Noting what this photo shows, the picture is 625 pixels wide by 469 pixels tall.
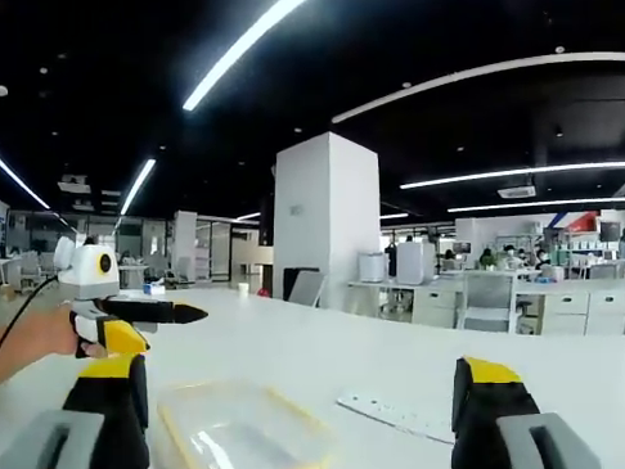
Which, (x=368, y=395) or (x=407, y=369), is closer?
(x=368, y=395)

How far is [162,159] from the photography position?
4065 millimetres

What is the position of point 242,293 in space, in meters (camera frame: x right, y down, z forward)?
(-0.433, 0.366, 1.614)

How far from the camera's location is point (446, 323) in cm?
202.5

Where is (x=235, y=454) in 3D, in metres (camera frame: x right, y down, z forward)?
(-0.091, 0.269, 0.241)

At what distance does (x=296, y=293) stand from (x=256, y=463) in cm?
170.2

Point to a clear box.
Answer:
(246, 458)

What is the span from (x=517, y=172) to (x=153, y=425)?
579.4cm

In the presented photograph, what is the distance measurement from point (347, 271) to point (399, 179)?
288.6cm

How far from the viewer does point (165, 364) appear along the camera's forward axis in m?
0.489

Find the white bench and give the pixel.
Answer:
(592, 406)

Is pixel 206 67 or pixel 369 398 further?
pixel 206 67

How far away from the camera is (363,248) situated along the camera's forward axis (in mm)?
3458

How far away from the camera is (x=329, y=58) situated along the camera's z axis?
2210 millimetres

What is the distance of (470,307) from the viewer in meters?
1.869

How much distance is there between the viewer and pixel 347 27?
180.5 centimetres

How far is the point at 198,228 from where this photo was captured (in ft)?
20.633

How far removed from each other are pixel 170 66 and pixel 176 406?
9.578 ft

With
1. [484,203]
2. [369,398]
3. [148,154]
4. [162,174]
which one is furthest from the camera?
[484,203]

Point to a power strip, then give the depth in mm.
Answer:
[398, 416], 329 mm
